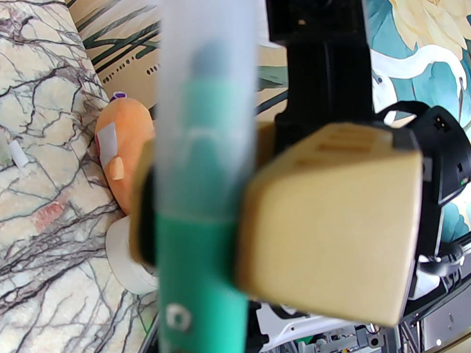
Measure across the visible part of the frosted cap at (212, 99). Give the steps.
Physical size ~ 1.3 cm
Endpoints: (157, 98), (255, 100)
Size in the image = sqrt((255 - 157)**2 + (100 - 98)**2) = 98 px
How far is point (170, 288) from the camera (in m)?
0.046
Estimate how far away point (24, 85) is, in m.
0.337
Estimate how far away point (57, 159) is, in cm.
37.1
